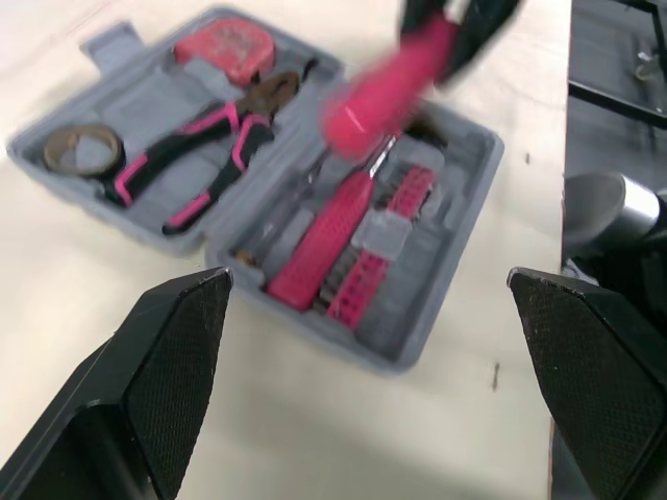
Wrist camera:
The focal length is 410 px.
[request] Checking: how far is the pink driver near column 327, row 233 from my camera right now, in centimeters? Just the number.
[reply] 22.1
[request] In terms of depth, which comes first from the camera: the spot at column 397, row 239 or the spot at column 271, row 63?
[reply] spot at column 397, row 239
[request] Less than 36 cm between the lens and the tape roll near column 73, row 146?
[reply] Yes
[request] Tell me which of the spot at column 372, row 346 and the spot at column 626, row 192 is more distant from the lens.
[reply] spot at column 626, row 192
